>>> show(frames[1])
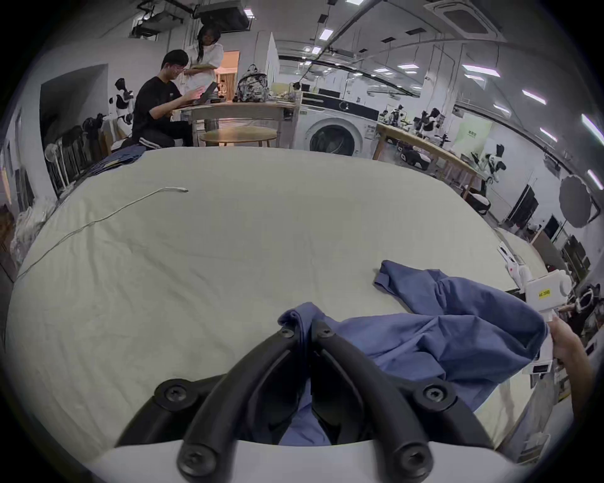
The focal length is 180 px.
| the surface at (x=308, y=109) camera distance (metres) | 0.999 |
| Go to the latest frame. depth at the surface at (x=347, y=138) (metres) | 1.200 |
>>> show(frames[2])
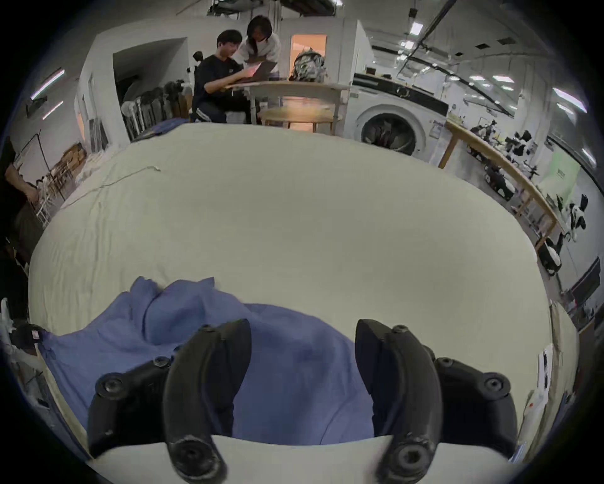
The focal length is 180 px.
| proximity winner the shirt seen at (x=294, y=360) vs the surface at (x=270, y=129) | shirt seen at (x=294, y=360) |
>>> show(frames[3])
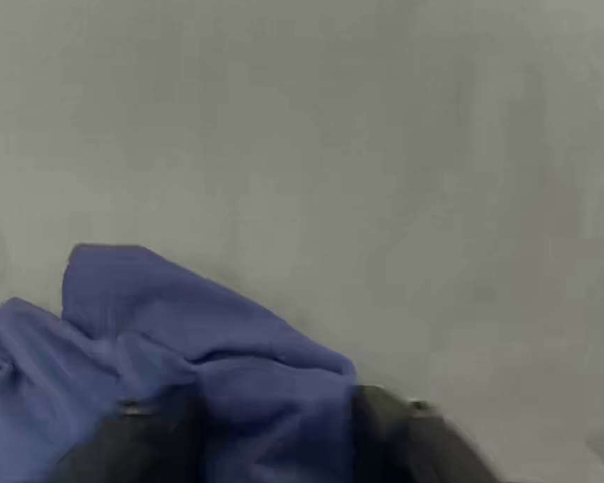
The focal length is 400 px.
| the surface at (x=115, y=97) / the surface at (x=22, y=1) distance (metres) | 0.156 |
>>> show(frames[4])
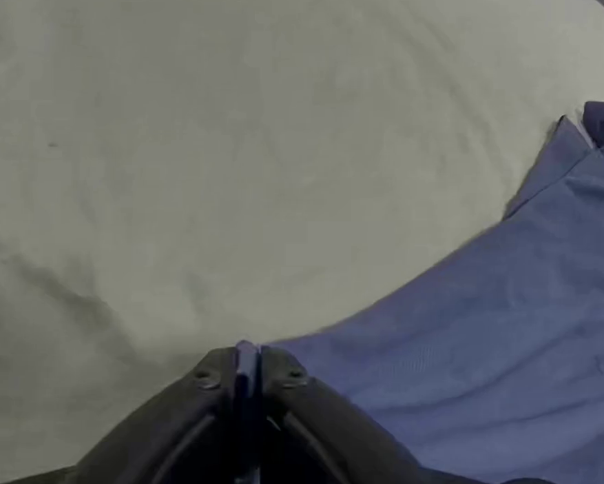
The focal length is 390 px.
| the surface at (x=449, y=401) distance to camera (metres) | 0.166 |
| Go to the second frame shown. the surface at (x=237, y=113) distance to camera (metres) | 1.444 |
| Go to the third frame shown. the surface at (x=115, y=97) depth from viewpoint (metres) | 0.203 |
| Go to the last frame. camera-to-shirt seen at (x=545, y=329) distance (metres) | 0.196 |
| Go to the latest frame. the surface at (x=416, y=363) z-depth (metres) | 0.165 |
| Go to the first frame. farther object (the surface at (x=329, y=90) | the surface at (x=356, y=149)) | surface at (x=329, y=90) |
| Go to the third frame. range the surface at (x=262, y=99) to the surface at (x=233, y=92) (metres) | 0.017 |
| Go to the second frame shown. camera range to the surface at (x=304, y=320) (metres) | 0.176 |
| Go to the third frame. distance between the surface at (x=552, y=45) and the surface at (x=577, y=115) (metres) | 0.048 |
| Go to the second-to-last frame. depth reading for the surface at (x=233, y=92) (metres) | 0.203 |
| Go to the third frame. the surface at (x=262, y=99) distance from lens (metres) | 0.202 |
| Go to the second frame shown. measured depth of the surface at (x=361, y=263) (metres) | 0.233 |
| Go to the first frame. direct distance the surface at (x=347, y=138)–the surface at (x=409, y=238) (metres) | 1.134 |
